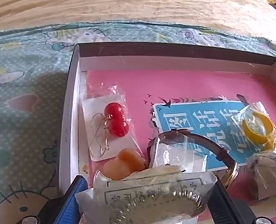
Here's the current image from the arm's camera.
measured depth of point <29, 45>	28 cm
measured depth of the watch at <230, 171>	14 cm
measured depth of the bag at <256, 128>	20 cm
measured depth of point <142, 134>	20 cm
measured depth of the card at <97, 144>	18 cm
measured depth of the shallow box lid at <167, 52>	26 cm
